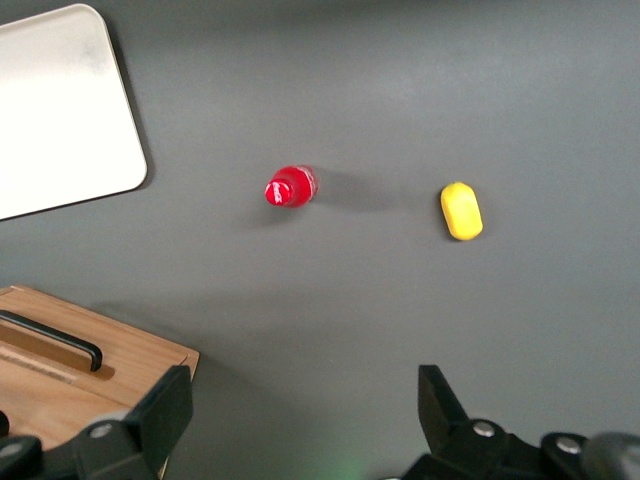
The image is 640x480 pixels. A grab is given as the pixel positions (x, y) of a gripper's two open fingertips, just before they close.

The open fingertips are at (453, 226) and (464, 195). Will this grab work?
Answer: No

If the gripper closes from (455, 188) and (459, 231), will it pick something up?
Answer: No

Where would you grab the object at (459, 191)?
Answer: [[436, 217], [479, 203]]

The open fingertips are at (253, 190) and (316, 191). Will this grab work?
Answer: Yes

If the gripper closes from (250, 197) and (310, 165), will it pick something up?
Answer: Yes

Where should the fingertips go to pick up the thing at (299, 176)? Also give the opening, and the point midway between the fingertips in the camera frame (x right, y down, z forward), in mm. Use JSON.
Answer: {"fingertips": [[279, 163], [297, 212]], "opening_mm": 57, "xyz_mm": [-40, -57, 420]}

